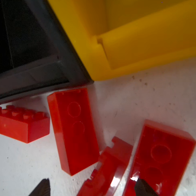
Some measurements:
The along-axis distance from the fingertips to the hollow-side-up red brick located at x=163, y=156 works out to 11 mm.
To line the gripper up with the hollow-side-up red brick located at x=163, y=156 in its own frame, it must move 17 mm up.
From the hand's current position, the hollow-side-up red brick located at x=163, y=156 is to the right.
